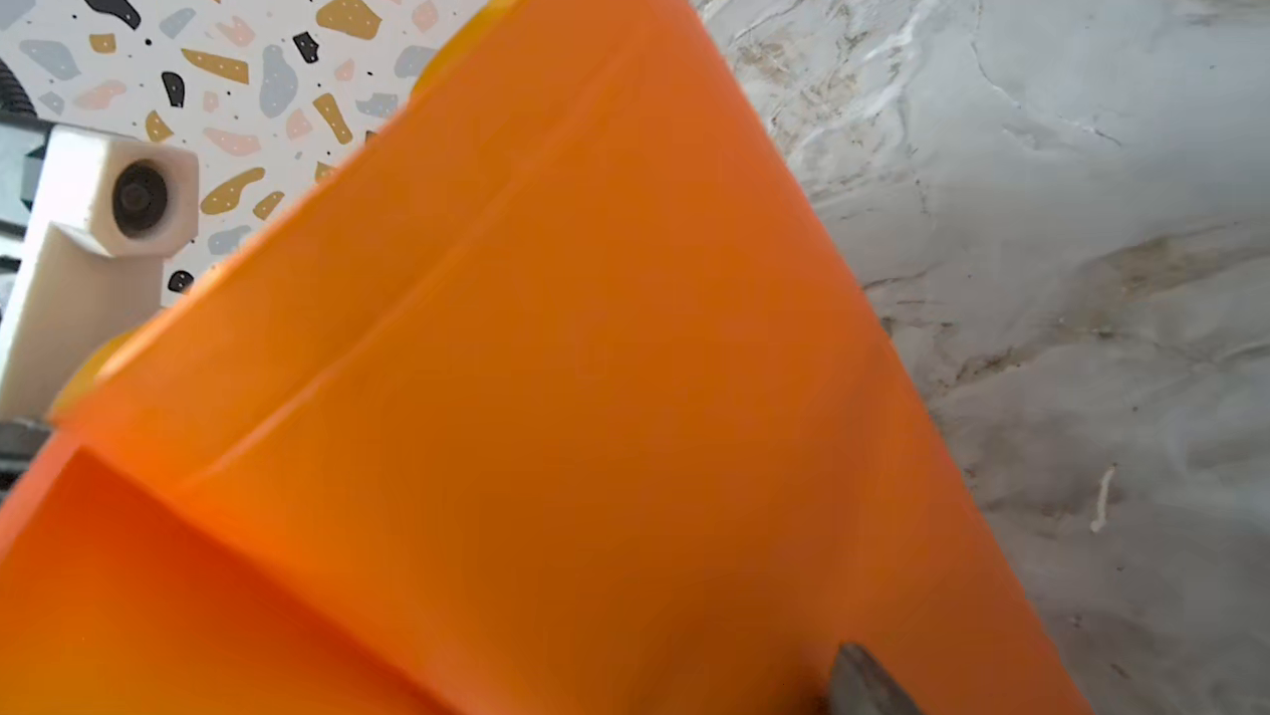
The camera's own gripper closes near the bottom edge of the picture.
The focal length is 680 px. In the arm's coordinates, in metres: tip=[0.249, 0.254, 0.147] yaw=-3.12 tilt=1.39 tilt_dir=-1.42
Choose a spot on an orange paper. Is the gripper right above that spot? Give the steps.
Orange paper: pixel (503, 484)
Going straight down, the gripper lands at: (597, 682)
Error right in the image ≈ 0.018 m (as if seen from straight overhead; perspective puts the point's pixel left of the landing spot)
Error up in the image ≈ 0.000 m
Image right, in the arm's axes = (cos(yaw), sin(yaw)) = (cos(-3.12), sin(-3.12)) = (-1.000, -0.022)
Image up, in the arm's axes = (-sin(yaw), cos(yaw)) = (0.022, -1.000)
Move = error right × image right + error up × image up = 0.018 × (-1.000, -0.022) + 0.000 × (0.022, -1.000) = (-0.018, 0.000) m
New position = tip + move = (0.249, 0.254) + (-0.018, 0.000) = (0.231, 0.254) m
Length of the move = √((-0.018)² + 0.000²) = 0.018 m
Lined up (within 0.02 m)? 0.018 < 0.02, so yes
